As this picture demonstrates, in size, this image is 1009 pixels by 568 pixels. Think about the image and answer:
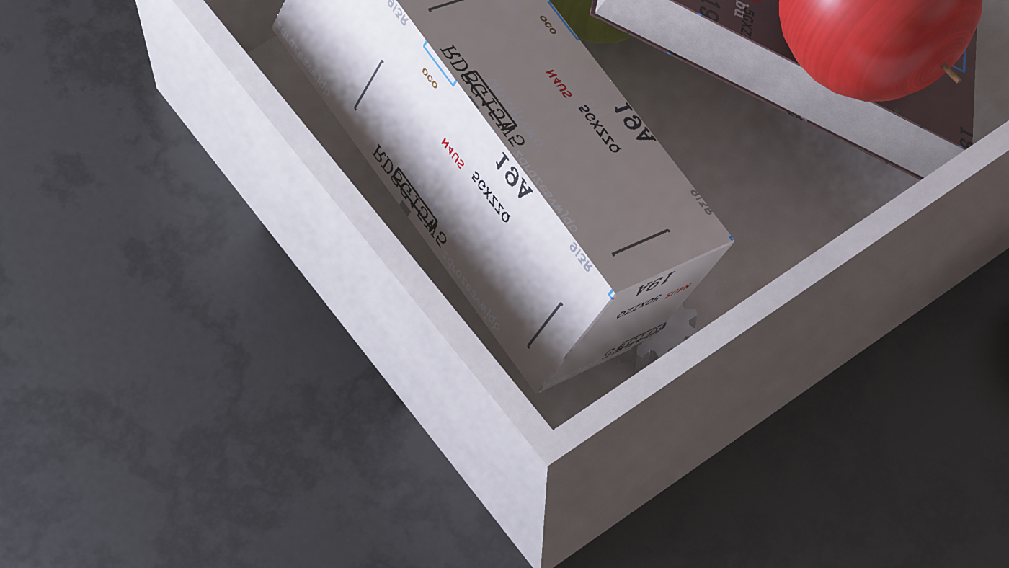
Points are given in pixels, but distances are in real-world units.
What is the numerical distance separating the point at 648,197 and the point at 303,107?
0.687 feet

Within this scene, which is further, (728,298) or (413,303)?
(728,298)

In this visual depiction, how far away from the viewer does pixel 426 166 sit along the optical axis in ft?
3.019

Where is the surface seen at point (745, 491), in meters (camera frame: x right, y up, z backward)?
(0.103, -0.089, -0.949)

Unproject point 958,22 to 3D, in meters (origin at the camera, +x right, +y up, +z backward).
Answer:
(0.183, 0.105, -0.892)

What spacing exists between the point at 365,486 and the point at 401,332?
8.4cm

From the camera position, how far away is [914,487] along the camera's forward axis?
37.44 inches

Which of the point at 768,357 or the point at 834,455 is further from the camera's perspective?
the point at 834,455

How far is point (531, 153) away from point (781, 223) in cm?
17.0

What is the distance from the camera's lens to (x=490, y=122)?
88.4 cm

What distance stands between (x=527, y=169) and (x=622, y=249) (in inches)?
1.92

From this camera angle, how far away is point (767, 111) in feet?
3.393

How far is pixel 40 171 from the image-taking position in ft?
3.345

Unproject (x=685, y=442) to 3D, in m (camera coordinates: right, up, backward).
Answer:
(0.075, -0.066, -0.916)

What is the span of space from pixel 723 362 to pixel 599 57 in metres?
0.232

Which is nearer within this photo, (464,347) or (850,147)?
(464,347)

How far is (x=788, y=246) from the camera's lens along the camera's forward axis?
1.001 meters

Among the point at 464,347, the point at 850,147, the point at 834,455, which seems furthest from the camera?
the point at 850,147

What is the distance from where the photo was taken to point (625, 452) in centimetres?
87.3

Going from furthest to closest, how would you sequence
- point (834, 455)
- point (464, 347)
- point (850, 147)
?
point (850, 147)
point (834, 455)
point (464, 347)

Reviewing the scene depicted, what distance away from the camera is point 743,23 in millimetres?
940

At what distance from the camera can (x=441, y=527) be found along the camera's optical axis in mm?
941

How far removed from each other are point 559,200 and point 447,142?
2.33 inches
